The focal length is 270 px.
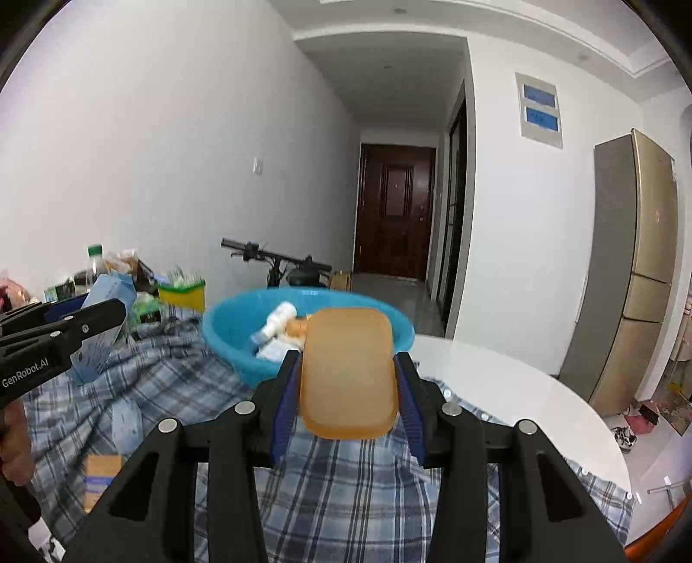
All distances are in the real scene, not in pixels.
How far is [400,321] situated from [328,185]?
2.522 metres

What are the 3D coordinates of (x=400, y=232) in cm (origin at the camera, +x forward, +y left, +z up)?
(415.1, -89.9, 90.9)

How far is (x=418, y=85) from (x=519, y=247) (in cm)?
199.7

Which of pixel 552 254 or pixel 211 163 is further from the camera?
pixel 552 254

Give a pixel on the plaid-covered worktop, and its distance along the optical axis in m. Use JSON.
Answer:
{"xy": [346, 476], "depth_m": 0.236}

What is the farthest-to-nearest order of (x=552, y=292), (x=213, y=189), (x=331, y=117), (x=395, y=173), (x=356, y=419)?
(x=395, y=173)
(x=331, y=117)
(x=552, y=292)
(x=213, y=189)
(x=356, y=419)

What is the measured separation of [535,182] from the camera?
122.2 centimetres

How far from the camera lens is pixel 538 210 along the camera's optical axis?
1266mm

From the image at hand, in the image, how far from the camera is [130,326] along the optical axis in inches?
17.33

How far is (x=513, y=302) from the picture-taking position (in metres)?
1.460

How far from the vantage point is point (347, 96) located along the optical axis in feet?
8.447

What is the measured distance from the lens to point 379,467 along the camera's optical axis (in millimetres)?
250

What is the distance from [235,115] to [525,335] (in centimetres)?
219.1

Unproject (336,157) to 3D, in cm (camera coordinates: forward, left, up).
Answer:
(278.3, 9.6, 150.7)

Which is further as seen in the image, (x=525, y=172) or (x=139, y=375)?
(x=525, y=172)

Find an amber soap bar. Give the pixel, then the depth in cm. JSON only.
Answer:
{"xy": [348, 372], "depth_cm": 11.0}

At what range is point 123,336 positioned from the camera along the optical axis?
0.397m

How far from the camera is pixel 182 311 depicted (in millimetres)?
547

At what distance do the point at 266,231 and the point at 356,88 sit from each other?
2.080m
